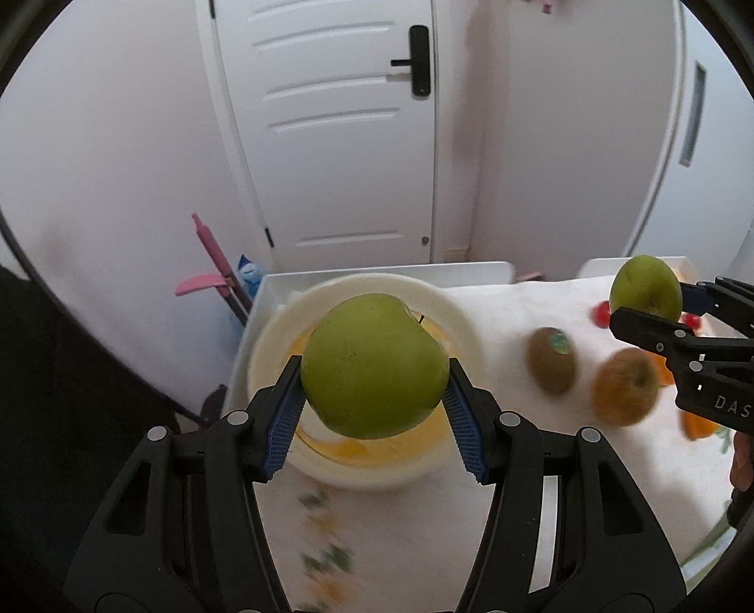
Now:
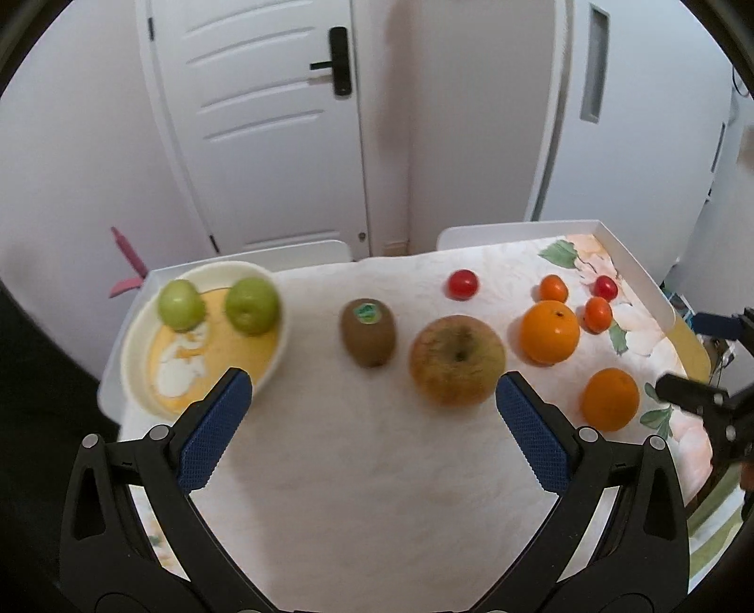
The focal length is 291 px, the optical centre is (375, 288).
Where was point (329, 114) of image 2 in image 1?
[404, 113]
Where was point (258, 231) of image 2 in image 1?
[318, 228]
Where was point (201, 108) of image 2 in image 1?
[266, 94]
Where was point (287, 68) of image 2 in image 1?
[364, 61]
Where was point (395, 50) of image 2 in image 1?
[474, 55]
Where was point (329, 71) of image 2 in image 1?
[408, 69]
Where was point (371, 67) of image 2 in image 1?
[450, 70]
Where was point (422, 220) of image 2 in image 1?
[492, 230]
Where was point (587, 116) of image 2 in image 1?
[683, 161]
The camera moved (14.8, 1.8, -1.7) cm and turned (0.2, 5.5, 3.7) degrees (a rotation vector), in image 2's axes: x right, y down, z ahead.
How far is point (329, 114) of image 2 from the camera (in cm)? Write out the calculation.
Same point in image 1: (404, 113)
Lens distortion: too large to triangulate
Depth: about 92.1 cm
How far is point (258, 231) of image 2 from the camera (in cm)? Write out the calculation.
Same point in image 1: (318, 228)
Lens distortion: too large to triangulate
Depth: about 124.2 cm
